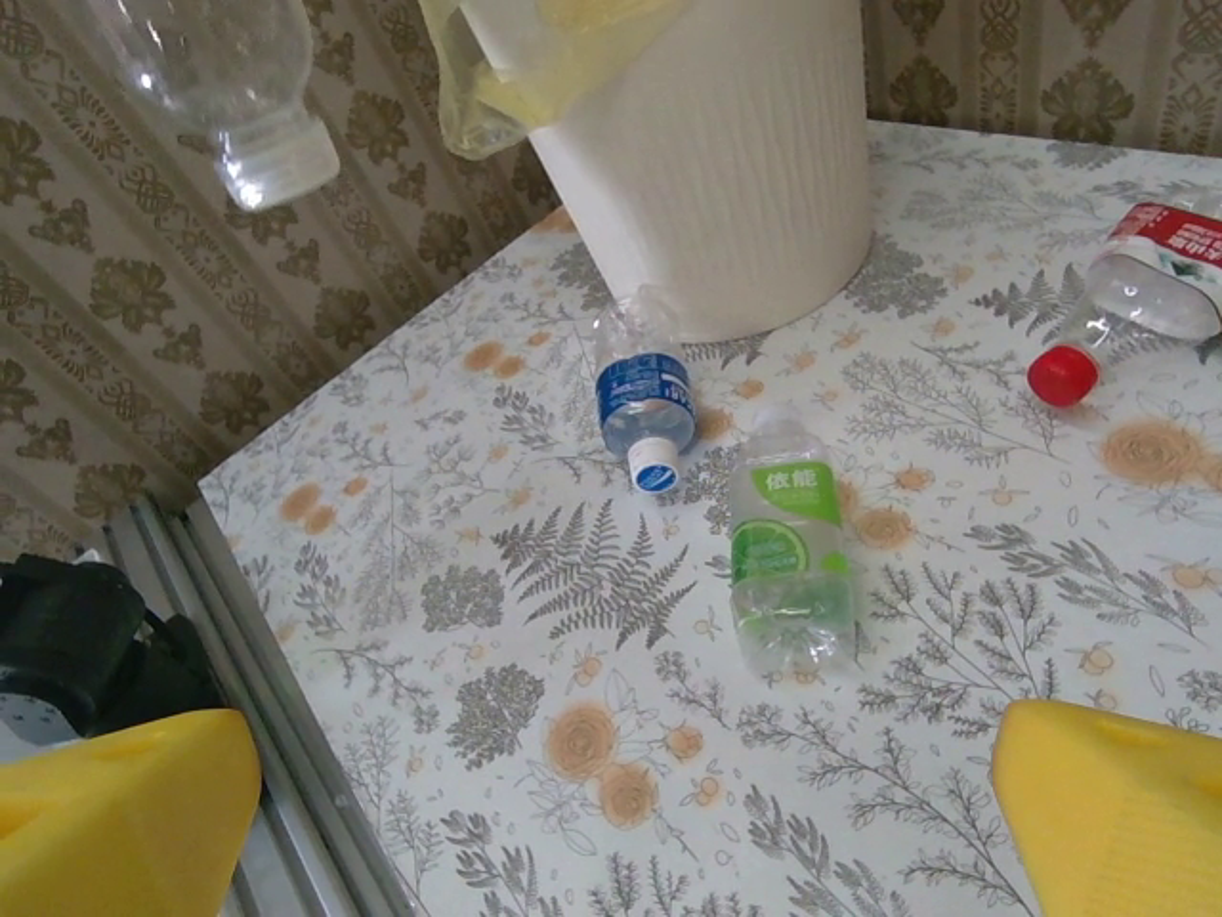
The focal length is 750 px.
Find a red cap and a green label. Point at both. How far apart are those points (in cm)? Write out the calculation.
Red cap: at (1062, 377), depth ~ 40.1 cm
Green label: at (799, 488), depth ~ 38.9 cm
Gap in the image plane ~ 15.8 cm
Depth gap = 40.1 - 38.9 = 1.2 cm
Total distance = sqrt(gap in the image plane**2 + depth gap**2) = sqrt(15.8**2 + 1.2**2) = 15.8 cm
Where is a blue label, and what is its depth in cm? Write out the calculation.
Position in the image: (646, 377)
Edges: (596, 392), (687, 382)
Size in the image = sqrt((687 - 596)**2 + (392 - 382)**2) = 92 px
Actual size ~ 6.0 cm
Distance from the camera = focal length * actual size / size in the image = 750 * 6.0 / 92 = 48.9 cm
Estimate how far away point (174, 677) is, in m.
0.48
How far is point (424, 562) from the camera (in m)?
0.53
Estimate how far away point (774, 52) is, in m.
0.42
